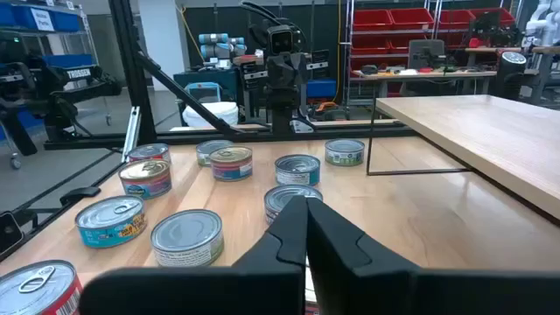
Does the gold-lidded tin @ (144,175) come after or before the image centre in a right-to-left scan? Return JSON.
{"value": "after"}

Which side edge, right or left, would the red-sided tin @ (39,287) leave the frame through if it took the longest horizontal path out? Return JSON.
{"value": "right"}

